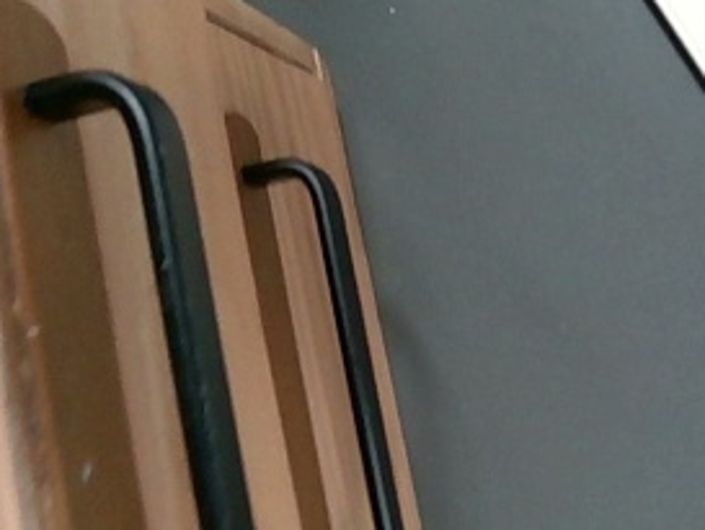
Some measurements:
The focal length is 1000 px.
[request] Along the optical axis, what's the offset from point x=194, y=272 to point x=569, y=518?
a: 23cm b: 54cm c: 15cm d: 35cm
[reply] a
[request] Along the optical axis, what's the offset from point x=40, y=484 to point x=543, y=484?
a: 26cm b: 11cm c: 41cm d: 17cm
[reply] a
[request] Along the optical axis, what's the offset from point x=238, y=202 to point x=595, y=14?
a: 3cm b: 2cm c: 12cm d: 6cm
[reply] c
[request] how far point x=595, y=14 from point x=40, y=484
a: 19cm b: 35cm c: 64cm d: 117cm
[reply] b
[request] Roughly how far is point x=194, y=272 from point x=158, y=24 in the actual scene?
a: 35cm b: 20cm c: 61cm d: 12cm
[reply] d
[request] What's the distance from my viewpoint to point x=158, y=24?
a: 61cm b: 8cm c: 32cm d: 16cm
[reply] c
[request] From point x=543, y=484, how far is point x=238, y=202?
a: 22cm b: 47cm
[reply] a
